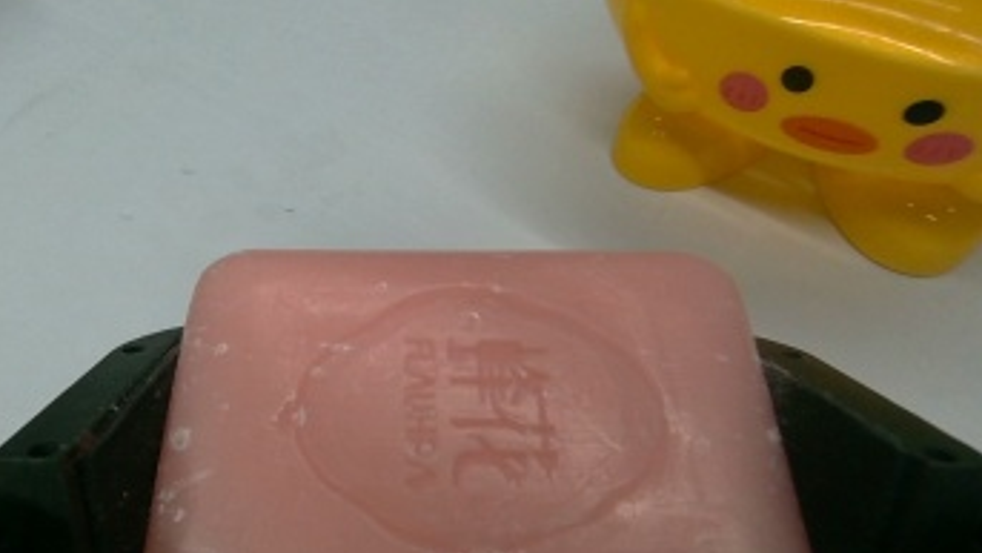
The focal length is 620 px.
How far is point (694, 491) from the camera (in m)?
0.068
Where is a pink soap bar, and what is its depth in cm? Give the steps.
Location: (473, 477)
Edge pixels: (161, 455), (783, 455)
Size in pixels = 783 - 161 = 622 px
Physical size ≈ 7.2 cm
Depth = focal length · physical size / size in pixels = 620 · 7.2 / 622 = 7.2 cm
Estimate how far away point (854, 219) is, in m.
0.151
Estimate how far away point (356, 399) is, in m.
0.073
